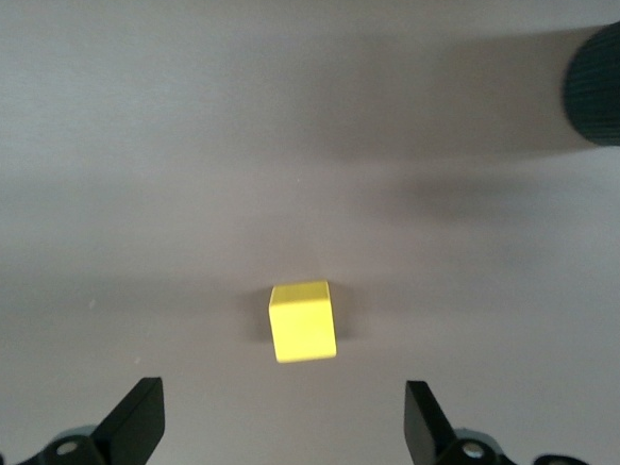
Q: I need the actual distance from point (202,64) to point (15,301), not the on-screen one.
(1) 27cm (2) 39cm
A: 1
Q: Where along the depth axis is point (15,301), counting from the camera?
(1) 14cm (2) 61cm (3) 38cm (4) 23cm
A: 3
Q: Tell me the distance from the viewpoint to point (418,294).
(1) 74cm (2) 38cm (3) 19cm
A: 2
Q: Please compute the straight-line distance between point (523,426) and point (418,294).
(1) 11cm (2) 19cm (3) 53cm (4) 31cm
A: 2
Q: Point (176,246) is how far from the camera?
(1) 12cm (2) 63cm (3) 21cm (4) 37cm
A: 4
Q: distance from camera to point (202,64)?
(1) 33cm (2) 58cm
A: 1
Q: what is distance of point (318,278) to the camera
(1) 24cm (2) 37cm
A: 2
